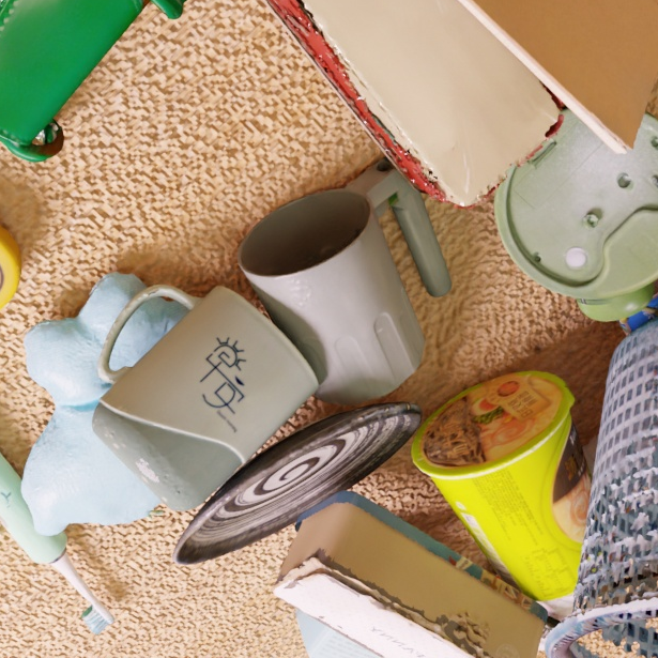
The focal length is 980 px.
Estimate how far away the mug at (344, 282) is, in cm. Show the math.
Edge pixels: (292, 200), (404, 383)
True size ≈ 12.9 cm
Size in pixels = √((404 - 292)² + (383 - 200)²) = 215 px
Distance = focal length · true size / size in pixels = 980 · 12.9 / 215 = 58.8 cm
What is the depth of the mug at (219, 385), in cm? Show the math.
Edge pixels: (113, 453), (258, 310)
True size ≈ 11.5 cm
Size in pixels = √((258 - 113)² + (453 - 310)²) = 204 px
Distance = focal length · true size / size in pixels = 980 · 11.5 / 204 = 55.2 cm
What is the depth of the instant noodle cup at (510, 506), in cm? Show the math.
Edge pixels: (549, 372), (549, 609)
True size ≈ 15.8 cm
Size in pixels = 609 - 372 = 237 px
Distance = focal length · true size / size in pixels = 980 · 15.8 / 237 = 65.3 cm
